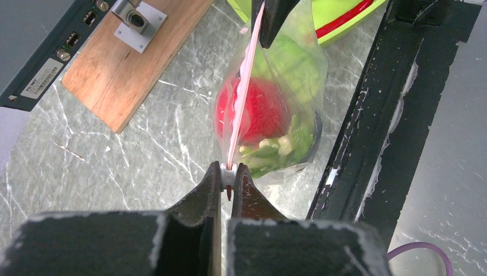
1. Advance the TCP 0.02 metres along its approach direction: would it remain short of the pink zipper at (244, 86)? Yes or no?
Yes
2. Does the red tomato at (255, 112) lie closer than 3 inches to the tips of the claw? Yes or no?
Yes
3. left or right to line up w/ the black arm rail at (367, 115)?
Right
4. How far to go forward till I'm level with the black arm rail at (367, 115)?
212 millimetres
